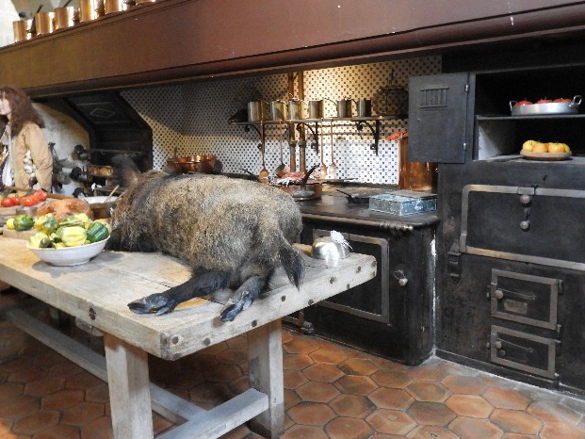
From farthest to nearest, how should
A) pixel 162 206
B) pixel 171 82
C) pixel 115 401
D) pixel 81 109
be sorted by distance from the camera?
pixel 81 109
pixel 171 82
pixel 162 206
pixel 115 401

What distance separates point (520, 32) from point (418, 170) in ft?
4.62

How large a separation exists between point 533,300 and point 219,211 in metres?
2.02

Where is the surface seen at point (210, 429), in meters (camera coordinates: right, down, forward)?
(-0.38, 0.96, 2.37)

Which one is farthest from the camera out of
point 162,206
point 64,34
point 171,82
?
point 64,34

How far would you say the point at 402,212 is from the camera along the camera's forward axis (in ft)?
11.3

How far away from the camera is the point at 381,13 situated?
3.01m

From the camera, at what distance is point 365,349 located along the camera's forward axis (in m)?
3.70

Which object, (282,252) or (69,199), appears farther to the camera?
(69,199)

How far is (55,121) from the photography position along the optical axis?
6716 mm

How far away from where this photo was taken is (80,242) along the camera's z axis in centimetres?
234

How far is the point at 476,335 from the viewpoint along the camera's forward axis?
340 centimetres

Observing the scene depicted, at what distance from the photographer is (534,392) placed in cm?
317

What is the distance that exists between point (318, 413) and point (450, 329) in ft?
3.62

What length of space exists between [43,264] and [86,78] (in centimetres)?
333

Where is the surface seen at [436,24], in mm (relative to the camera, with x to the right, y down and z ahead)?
(759, -1035, 2819)

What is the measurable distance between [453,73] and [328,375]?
6.67ft

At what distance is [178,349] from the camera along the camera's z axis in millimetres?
1686

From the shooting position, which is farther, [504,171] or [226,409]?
[504,171]

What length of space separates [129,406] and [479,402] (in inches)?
80.0

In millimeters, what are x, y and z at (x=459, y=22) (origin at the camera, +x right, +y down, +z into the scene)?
(853, -1015, 2745)

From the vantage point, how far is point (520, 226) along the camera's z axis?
309 centimetres

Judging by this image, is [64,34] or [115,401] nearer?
[115,401]
